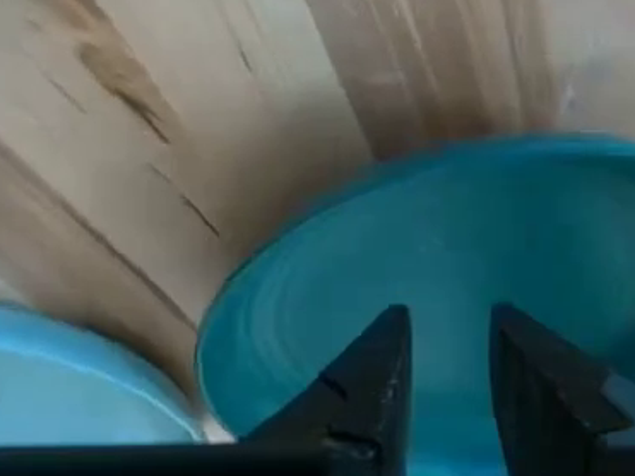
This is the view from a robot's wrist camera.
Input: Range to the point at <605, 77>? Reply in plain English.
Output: The point at <605, 77> appears at a camera distance of 14.1 cm.
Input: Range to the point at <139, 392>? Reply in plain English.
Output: The point at <139, 392> appears at a camera distance of 21.6 cm.
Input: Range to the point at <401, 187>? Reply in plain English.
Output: The point at <401, 187> appears at a camera distance of 16.2 cm.
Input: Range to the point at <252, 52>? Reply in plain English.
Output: The point at <252, 52> appears at a camera distance of 14.0 cm.
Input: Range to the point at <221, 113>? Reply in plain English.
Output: The point at <221, 113> appears at a camera distance of 15.3 cm.
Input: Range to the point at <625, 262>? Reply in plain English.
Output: The point at <625, 262> appears at a camera distance of 18.1 cm.
